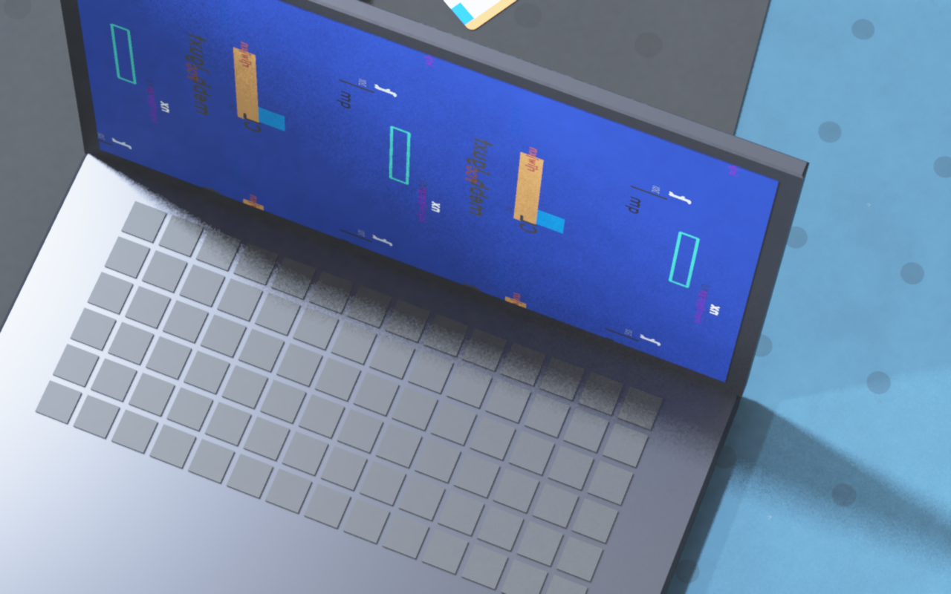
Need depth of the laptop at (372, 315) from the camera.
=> 132 cm
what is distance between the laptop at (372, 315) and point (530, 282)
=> 8 cm
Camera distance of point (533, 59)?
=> 138 cm
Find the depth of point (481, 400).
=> 131 cm
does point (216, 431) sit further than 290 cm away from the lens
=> No
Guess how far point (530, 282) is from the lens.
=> 129 cm
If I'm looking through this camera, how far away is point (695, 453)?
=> 130 cm
